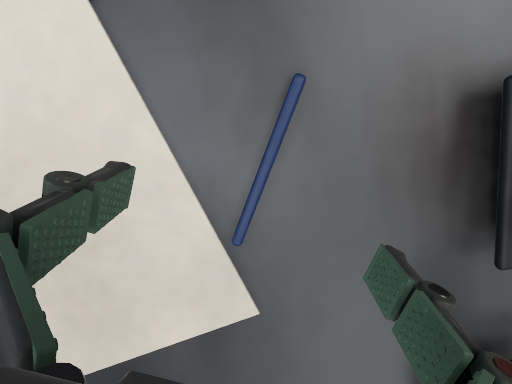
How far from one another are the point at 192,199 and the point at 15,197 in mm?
182

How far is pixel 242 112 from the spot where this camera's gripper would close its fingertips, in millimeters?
147

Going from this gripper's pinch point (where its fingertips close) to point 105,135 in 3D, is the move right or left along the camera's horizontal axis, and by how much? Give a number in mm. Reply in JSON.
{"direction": "left", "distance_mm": 143}

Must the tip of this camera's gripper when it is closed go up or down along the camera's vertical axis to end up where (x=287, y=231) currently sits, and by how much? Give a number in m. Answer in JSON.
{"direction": "down", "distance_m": 0.023}

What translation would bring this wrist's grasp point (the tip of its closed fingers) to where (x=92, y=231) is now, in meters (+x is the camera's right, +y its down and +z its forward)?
(-0.072, -0.001, -0.034)

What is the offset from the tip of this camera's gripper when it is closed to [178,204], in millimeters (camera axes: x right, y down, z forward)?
(-79, -6, 143)

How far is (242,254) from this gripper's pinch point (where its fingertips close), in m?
0.171

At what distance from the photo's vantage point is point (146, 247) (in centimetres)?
32.9

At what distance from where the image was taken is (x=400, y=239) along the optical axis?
0.322 m

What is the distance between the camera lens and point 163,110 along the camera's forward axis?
284mm

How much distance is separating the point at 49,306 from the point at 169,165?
0.763 feet

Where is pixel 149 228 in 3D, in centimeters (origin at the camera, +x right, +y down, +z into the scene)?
(-11.2, 3.8, 32.2)

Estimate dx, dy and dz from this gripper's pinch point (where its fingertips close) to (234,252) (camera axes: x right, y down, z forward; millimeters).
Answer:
(-23, 47, 163)

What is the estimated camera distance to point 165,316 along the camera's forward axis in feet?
1.179

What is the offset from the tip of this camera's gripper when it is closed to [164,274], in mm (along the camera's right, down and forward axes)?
(-102, 73, 171)

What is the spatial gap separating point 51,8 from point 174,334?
0.351 metres

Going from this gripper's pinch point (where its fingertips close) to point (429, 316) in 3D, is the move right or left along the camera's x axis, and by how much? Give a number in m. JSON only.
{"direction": "right", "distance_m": 0.069}

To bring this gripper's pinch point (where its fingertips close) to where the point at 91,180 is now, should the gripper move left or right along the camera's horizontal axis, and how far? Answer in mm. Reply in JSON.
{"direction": "left", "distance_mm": 69}

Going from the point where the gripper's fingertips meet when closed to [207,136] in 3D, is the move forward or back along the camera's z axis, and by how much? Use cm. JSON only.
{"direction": "forward", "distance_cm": 12.2}

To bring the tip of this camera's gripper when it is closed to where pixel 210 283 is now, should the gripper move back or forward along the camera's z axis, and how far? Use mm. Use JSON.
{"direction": "forward", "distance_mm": 173}
